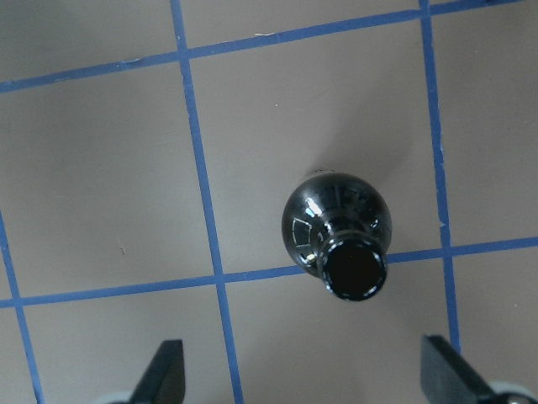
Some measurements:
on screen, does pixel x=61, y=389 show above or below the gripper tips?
below
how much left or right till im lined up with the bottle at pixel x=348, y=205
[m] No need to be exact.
0.03 to the right
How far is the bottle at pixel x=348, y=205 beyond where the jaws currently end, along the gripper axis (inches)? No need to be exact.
3
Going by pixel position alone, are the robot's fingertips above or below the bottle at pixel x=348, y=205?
below
